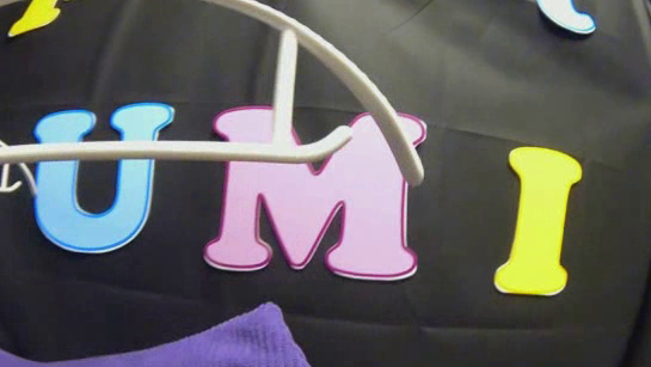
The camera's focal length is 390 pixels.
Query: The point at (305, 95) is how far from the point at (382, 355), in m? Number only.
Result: 0.52
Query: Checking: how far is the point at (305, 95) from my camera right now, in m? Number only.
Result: 0.65
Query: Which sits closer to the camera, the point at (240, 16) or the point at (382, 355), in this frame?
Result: point at (382, 355)
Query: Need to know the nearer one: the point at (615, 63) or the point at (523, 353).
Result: point at (523, 353)
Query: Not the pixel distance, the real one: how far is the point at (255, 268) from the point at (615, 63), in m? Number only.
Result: 0.93
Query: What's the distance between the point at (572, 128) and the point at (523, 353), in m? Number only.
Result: 0.51
